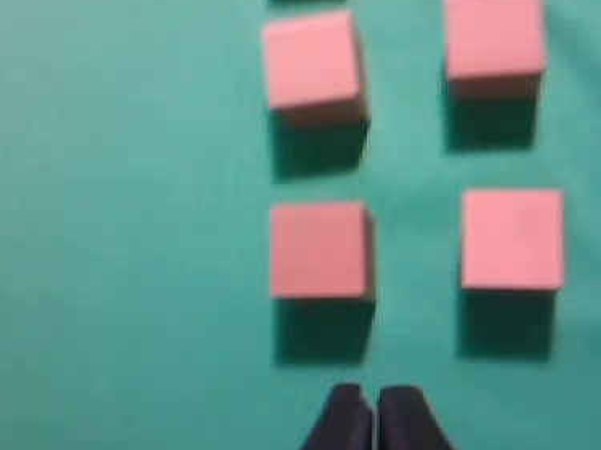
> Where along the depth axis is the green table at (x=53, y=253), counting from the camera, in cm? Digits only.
29.8
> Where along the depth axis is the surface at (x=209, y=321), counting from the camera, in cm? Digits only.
28.2
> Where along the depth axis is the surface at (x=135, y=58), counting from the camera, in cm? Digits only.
30.3
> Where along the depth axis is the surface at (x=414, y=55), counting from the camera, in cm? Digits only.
27.9
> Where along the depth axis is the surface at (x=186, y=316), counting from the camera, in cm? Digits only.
28.4
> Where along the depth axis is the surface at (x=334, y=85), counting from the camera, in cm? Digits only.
25.4
